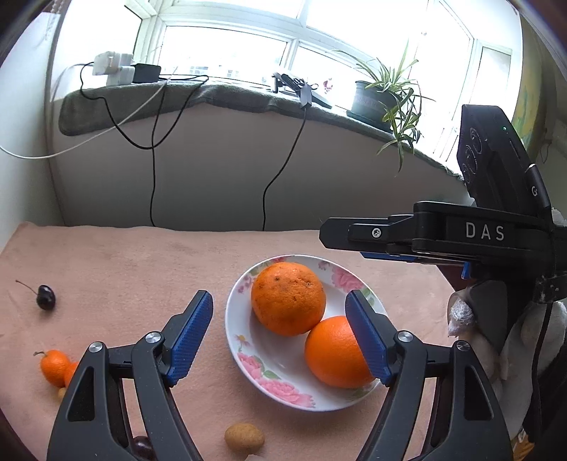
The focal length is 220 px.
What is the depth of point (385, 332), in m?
0.075
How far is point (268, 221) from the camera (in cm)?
49.3
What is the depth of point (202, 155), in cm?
35.5
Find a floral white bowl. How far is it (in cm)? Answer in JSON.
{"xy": [270, 359], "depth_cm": 17.6}
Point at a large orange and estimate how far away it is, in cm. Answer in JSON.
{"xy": [288, 295], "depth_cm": 17.6}
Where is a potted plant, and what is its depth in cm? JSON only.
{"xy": [386, 101], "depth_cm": 40.7}
